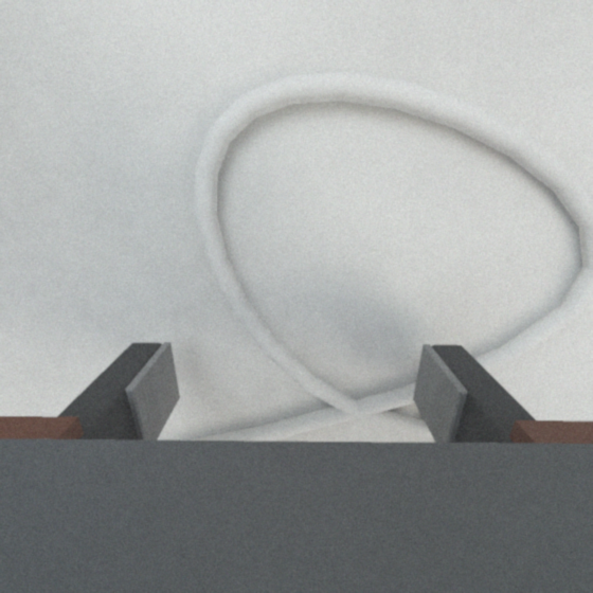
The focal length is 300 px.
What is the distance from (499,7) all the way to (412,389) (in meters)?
0.121

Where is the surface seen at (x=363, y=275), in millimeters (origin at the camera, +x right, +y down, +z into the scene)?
(24, -7, 108)

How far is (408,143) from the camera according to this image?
93 mm

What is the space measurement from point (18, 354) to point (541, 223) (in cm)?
20.6

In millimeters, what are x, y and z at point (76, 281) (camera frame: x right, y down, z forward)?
(-83, -6, 113)

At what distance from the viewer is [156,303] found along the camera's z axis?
115mm

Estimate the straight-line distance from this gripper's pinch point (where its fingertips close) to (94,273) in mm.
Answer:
84

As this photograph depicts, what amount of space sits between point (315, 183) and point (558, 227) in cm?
8.2

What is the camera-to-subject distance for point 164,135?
95 mm

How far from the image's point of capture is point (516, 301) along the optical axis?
10.8cm

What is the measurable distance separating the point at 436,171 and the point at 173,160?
0.085 meters

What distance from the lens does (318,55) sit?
0.086 meters

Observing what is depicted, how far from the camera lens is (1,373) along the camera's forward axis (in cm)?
12.9

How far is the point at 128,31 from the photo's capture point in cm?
8.6

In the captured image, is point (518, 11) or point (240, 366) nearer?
point (518, 11)

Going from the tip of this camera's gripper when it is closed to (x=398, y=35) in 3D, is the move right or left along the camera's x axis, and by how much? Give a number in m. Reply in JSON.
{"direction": "right", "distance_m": 0.029}

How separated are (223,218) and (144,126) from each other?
0.120ft

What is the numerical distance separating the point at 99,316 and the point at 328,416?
0.329 feet

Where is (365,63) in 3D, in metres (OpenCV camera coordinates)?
(0.020, -0.068, 0.087)

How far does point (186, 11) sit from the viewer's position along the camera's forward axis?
8.4 centimetres

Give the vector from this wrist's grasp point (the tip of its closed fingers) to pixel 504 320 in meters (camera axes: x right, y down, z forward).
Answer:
(0.078, -0.018, 0.005)

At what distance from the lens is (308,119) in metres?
0.092
